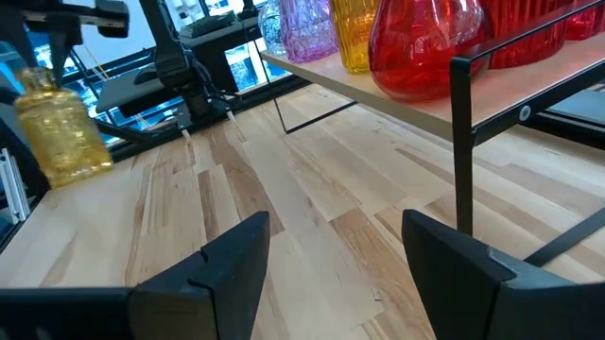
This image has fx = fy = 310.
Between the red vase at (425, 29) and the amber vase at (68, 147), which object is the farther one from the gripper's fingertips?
amber vase

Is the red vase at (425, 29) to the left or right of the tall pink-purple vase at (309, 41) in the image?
right

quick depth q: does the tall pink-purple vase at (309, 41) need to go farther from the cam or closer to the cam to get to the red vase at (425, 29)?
closer

